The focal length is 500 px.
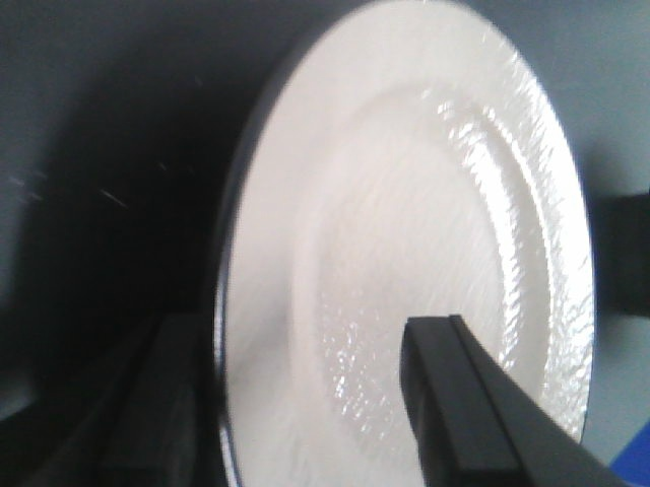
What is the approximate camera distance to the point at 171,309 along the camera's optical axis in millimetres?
142

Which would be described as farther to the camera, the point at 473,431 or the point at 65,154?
the point at 65,154

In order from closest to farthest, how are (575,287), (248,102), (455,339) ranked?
(455,339) < (248,102) < (575,287)

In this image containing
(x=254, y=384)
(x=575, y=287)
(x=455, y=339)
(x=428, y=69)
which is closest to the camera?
(x=455, y=339)

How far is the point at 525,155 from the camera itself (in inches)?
9.34

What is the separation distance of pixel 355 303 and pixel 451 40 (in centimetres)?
10.5

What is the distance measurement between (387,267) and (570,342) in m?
0.126

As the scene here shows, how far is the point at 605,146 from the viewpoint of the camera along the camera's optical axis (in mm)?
399

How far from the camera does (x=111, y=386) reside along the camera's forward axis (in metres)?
0.082

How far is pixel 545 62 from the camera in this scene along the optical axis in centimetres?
33.4

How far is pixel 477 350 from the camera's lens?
3.62 inches

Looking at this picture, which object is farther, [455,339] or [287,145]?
[287,145]

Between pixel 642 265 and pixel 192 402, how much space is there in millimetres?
358

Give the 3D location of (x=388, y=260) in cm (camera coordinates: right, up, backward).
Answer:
(2.8, -1.4, -18.6)

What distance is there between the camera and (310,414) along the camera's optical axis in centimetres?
14.7

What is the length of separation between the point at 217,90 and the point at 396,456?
14.1 centimetres

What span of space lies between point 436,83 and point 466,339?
0.124 m

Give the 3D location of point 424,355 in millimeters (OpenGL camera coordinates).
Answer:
(20, -24, -90)

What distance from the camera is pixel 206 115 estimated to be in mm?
152

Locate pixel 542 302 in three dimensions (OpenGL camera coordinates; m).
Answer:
(0.114, -0.040, -0.250)

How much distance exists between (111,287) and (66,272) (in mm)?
12

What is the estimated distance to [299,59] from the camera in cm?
12.8

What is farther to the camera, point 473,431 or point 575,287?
point 575,287
